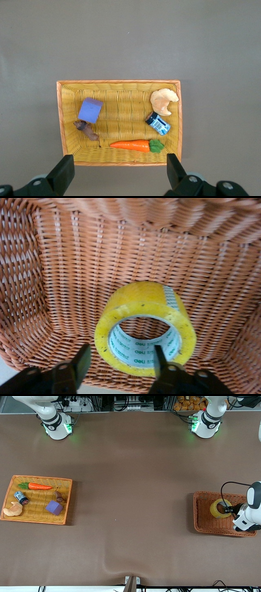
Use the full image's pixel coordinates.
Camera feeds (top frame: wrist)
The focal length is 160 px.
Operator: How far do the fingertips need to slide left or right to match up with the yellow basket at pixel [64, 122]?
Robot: 8.0 in left
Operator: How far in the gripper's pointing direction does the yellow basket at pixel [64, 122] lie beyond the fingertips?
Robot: roughly 13.8 in
